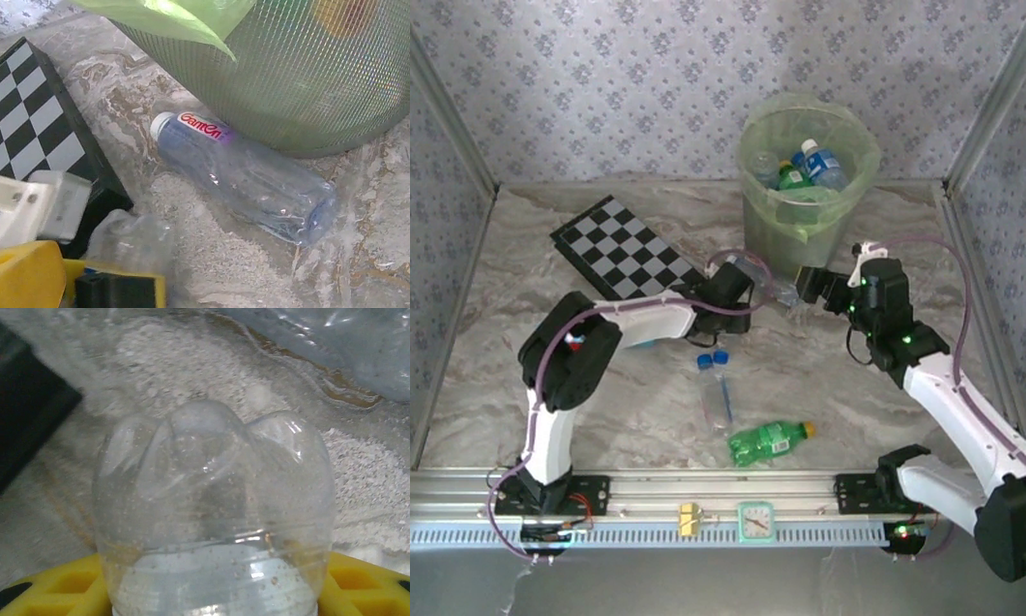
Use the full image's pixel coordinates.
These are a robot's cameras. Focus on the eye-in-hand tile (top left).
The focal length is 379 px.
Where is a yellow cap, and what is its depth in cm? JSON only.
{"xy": [346, 2], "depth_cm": 17.8}
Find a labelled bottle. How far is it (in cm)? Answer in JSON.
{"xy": [245, 170], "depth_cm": 27.9}
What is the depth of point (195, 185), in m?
0.351
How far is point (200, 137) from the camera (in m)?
0.309
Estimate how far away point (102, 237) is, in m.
0.352
